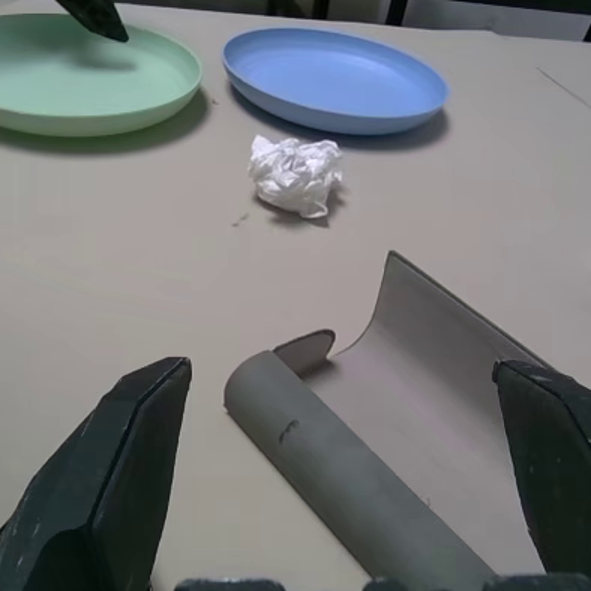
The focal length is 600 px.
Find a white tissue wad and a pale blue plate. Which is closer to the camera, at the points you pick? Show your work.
White tissue wad: at (293, 174), depth ≈ 32.9 cm
Pale blue plate: at (323, 80), depth ≈ 50.8 cm
Comparison: 32.9 < 50.8
Closer: white tissue wad
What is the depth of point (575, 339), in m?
0.308
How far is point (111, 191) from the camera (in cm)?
34.3
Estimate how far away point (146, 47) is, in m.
0.493
